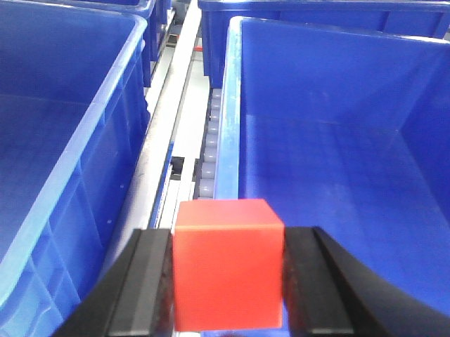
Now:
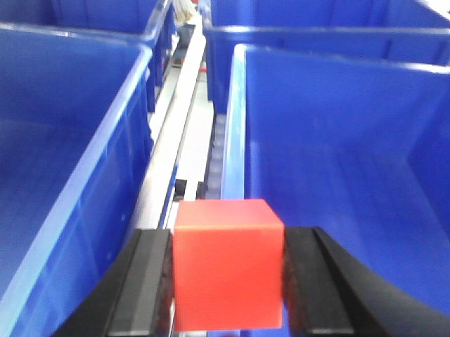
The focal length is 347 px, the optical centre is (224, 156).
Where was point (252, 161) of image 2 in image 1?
[248, 134]
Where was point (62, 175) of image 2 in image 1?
[60, 147]
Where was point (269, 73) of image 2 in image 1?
[265, 44]
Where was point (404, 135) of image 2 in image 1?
[399, 107]
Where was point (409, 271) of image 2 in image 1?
[400, 236]
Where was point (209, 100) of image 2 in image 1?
[205, 74]
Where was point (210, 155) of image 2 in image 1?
[206, 128]
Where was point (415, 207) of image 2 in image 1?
[407, 177]
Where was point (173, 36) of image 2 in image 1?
[168, 11]
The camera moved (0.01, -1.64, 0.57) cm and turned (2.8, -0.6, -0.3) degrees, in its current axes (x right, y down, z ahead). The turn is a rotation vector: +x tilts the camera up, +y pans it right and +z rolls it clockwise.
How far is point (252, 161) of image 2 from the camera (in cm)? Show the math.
Same point in image 1: (248, 134)
Lens distortion: small
Without the rotation = (248, 134) rotated by (-2.8, 0.6, 0.3) degrees = (252, 151)
Shift in y = 151 − 161 = -10 px
Pixels from centre = 151 − 156 = -5 px
Depth = (focal length × move down − pixels from centre × move ahead) ÷ shift = (347 × (-1.64) − (-5) × 0.57) ÷ (-10) = (-569.08 − (-2.85)) ÷ (-10) = -566.23 ÷ (-10) = 56.6 cm
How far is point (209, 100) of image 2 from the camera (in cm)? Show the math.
Same point in image 1: (205, 74)
Lens distortion: small
Without the rotation = (205, 74) rotated by (-2.8, 0.6, 0.3) degrees = (209, 92)
Shift in y = 92 − 100 = -8 px, too small to triangulate
Estimated depth ≈ 68.5 cm
